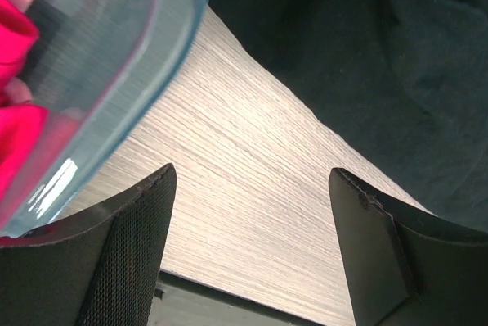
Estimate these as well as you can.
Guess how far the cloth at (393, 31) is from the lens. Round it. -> Somewhere near 0.18 m.
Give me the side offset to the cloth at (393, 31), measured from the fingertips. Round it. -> That's 0.08 m to the right.
